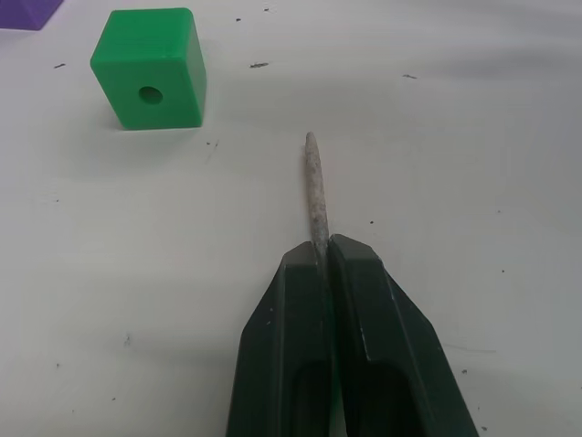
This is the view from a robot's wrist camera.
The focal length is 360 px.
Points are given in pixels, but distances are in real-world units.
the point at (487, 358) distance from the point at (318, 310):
2 in
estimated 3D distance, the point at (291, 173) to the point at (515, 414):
3 in
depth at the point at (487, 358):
3 in
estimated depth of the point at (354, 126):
5 in
